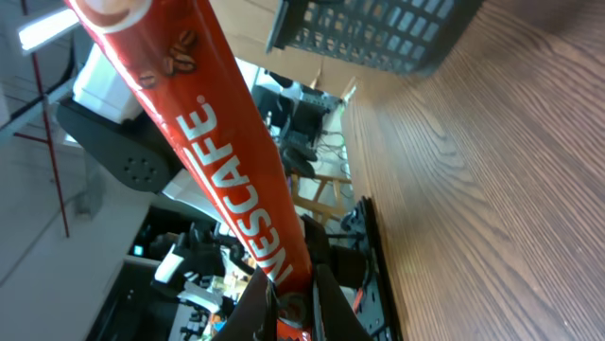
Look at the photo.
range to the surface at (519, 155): 32.3 cm
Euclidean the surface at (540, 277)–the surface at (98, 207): 559.1 cm
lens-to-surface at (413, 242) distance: 45.1 cm
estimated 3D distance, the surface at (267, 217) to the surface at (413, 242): 42.7 cm
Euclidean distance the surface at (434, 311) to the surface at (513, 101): 26.4 cm
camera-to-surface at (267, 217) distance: 7.3 cm
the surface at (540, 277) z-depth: 26.8 cm
